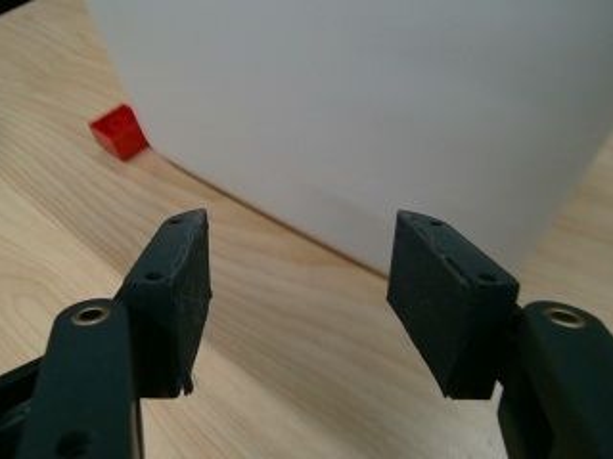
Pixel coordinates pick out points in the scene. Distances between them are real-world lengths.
Distance of the spot at pixel [246, 383] relative to the spot at pixel [280, 259]?
69 mm
Distance of the spot at pixel [25, 94] relative to the spot at pixel [102, 94]?
82 mm
Distance of the spot at pixel [299, 423] relative to the spot at pixel [48, 234]?
192 mm
How far away does the spot at pixel [246, 383] sit from the point where this was shot?
184 mm
Going by depth from the camera, is the spot at pixel [73, 207] the nearer one relative to the spot at pixel [299, 423]? Yes or no?
no
How far does the spot at pixel [25, 94] lie from the point of view of this shot?
361 mm
Of the two, the spot at pixel [102, 94] and the spot at pixel [48, 234], which one is farther back?
the spot at pixel [102, 94]
depth from camera for the spot at pixel [280, 259]
226 mm
